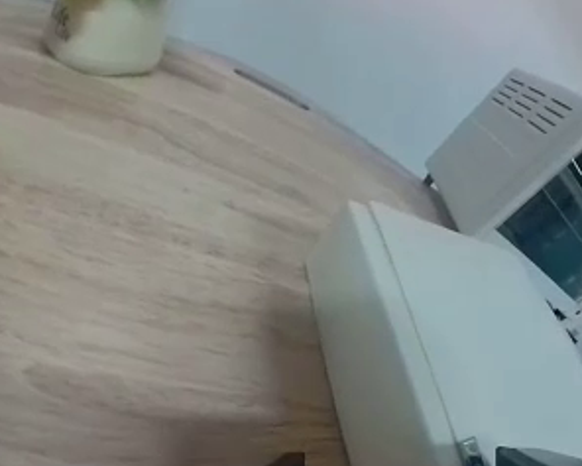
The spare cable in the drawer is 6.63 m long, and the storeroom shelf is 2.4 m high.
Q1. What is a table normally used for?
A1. Putting things on

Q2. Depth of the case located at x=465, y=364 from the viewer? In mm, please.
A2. 93 millimetres.

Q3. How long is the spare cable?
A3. 6.63 m

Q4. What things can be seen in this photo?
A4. A wooden tabletop, a pale jar or cup, a white box with a metal latch, a white vented device with a dark window, and a pale wall

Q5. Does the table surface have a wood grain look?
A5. Yes, it does.

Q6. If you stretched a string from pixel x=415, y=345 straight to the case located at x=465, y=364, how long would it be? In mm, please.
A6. 24 millimetres.

